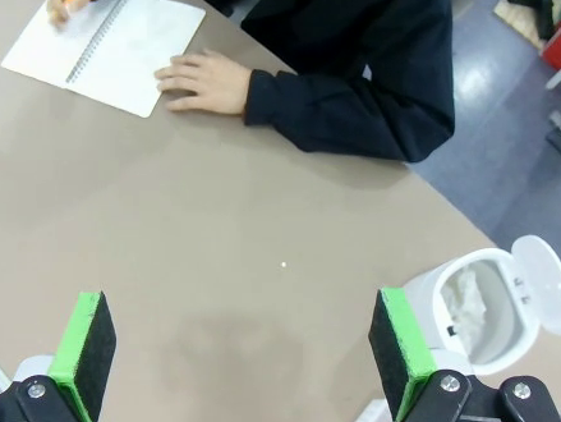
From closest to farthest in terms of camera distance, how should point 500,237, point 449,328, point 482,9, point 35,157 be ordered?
point 449,328
point 35,157
point 500,237
point 482,9

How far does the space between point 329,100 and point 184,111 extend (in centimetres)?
20.4

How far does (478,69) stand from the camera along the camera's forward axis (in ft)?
5.961

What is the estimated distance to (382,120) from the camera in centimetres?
59.0

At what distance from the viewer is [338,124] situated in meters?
0.595

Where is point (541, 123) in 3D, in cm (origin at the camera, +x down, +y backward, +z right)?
(-37.2, -178.3, 113.7)

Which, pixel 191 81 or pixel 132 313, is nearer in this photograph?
pixel 132 313

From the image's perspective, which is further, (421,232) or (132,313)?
(421,232)

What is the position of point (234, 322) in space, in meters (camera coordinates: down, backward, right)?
(0.139, -0.567, -0.057)

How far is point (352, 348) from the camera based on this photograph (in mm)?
572

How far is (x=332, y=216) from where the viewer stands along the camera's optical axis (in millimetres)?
618

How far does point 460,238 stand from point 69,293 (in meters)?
0.538

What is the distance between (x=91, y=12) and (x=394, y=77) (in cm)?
49.3

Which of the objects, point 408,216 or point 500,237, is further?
point 500,237

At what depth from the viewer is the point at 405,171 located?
0.649 m

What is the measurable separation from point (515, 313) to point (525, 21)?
6.593 ft

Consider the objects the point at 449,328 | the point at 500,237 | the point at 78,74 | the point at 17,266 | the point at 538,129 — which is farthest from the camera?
the point at 538,129

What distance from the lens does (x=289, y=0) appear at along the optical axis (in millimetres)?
639

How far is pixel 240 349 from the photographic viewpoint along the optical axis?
0.558 meters

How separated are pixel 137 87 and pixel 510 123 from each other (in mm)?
1633

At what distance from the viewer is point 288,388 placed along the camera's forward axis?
1.806ft

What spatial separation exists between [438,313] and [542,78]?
74.05 inches

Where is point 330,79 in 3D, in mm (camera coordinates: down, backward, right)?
(-177, -610, 67)
